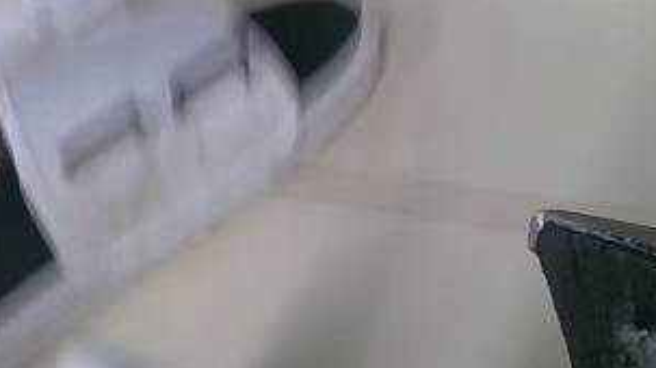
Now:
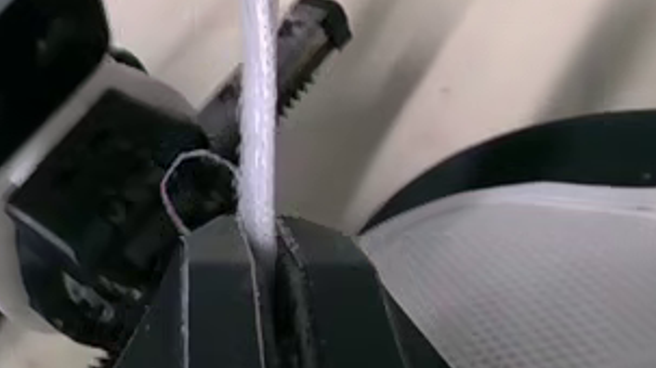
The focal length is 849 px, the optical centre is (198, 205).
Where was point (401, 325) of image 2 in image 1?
on the gripper
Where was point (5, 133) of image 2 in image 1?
out of view
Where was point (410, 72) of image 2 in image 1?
out of view
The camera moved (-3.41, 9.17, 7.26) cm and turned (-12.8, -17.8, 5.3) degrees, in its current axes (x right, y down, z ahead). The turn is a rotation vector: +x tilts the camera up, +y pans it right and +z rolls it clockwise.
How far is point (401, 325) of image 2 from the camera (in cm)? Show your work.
Match in image 1: it moves with the camera, so can't triangulate
Depth by eye: about 7.3 cm
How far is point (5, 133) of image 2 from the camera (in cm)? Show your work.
Match in image 1: out of view, so can't triangulate
Depth by eye: about 15.4 cm
